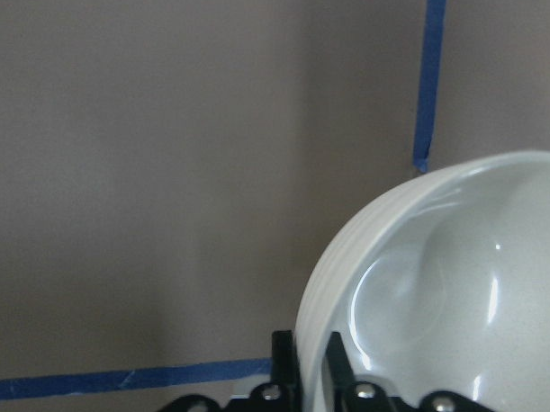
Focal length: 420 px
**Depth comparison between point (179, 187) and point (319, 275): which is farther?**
Point (179, 187).

